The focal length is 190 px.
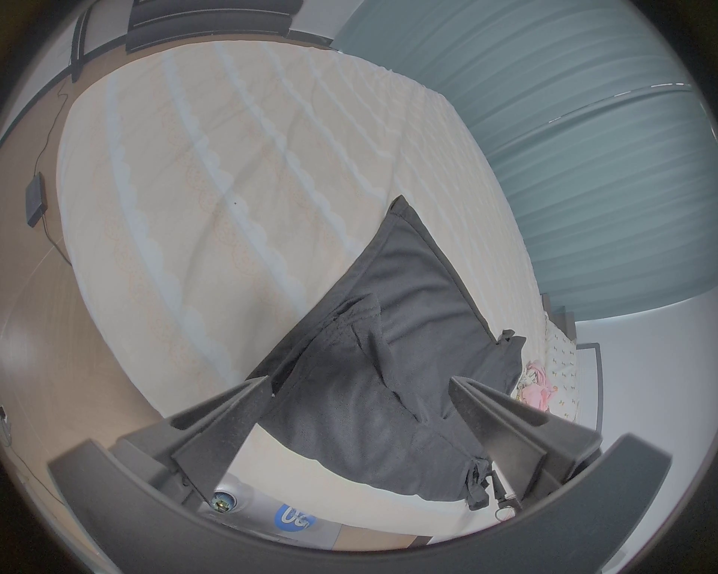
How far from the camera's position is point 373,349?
0.182m

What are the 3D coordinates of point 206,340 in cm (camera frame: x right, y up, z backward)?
(-10.6, -3.7, -11.2)

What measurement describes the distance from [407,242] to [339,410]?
0.666 ft

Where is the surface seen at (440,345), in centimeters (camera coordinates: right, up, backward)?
(11.3, -8.0, -24.9)

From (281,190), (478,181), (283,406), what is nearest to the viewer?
(283,406)

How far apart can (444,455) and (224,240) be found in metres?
0.377

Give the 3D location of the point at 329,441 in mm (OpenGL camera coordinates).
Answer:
(-25, -132, -139)

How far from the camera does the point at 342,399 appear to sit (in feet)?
0.505

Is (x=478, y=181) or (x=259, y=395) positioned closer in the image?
(x=259, y=395)

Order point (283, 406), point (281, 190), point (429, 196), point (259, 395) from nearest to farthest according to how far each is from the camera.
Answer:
point (259, 395) < point (283, 406) < point (281, 190) < point (429, 196)

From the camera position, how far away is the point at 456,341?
275 mm

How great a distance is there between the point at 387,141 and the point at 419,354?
337 millimetres

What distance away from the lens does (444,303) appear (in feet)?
0.881

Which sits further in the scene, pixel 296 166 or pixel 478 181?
pixel 478 181

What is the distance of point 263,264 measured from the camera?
14.5cm

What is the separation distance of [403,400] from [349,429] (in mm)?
70

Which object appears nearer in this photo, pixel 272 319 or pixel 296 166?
pixel 272 319

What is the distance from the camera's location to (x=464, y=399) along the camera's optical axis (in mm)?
76

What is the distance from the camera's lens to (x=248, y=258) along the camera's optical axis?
13.9 centimetres

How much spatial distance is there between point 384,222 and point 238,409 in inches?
8.77

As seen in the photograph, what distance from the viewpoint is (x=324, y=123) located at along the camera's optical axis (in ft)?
0.697

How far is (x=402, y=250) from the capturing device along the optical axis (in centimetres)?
23.3

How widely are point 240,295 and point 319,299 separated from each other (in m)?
0.065
